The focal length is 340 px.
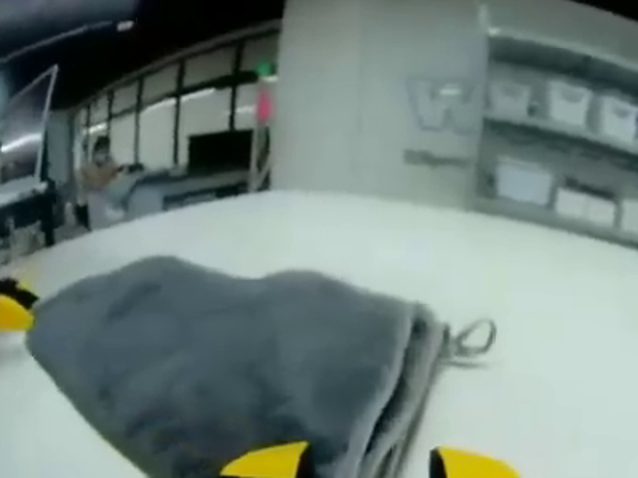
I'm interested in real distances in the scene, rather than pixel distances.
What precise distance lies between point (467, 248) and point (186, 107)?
4.95 m

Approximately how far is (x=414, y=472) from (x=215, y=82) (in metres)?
4.95

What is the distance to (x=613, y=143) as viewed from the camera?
1463 mm

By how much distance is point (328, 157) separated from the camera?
3031mm

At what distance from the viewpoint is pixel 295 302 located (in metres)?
0.23

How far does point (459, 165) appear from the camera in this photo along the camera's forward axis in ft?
8.62

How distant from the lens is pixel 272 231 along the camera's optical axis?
619 millimetres

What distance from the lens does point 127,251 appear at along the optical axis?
1.639 feet

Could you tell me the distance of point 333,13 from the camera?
2695mm

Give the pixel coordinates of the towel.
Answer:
(213,354)

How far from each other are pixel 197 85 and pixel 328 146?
8.801 ft

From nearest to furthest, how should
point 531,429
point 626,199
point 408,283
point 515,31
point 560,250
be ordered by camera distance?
point 531,429
point 408,283
point 560,250
point 626,199
point 515,31

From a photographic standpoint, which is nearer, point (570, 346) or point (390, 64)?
point (570, 346)

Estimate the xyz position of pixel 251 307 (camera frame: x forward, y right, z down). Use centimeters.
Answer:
(22.3, -4.6, 4.5)

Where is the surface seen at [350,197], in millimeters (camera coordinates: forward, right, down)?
(1118, 103, -138)

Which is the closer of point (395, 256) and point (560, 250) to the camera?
point (395, 256)

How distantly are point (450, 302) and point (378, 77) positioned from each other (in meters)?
2.87

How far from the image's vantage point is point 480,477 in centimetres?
6.4
